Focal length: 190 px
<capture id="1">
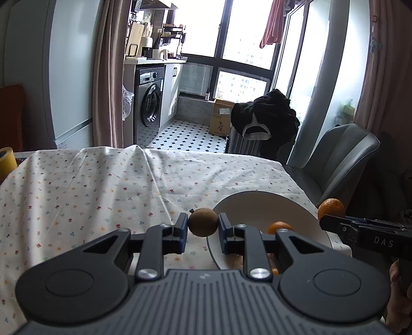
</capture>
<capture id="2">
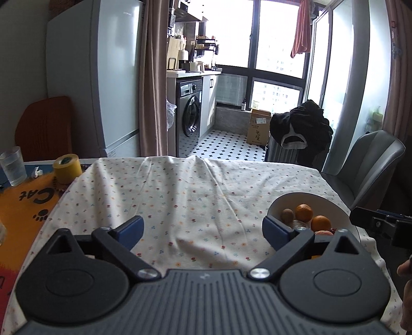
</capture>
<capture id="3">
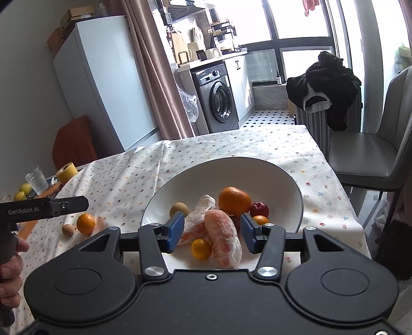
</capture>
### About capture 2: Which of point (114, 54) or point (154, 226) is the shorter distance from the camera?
Point (154, 226)

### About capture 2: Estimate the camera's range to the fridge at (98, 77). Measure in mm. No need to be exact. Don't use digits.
Seven hundred twenty-four millimetres

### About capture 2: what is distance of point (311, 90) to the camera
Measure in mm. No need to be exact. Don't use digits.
Two thousand thirty-five millimetres

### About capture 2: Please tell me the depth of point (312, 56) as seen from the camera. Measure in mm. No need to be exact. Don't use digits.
One thousand eight hundred eighty-five millimetres

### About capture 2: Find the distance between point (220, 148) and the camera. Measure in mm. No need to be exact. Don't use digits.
Two thousand three hundred forty-eight millimetres

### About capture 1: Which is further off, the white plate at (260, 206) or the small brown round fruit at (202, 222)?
The white plate

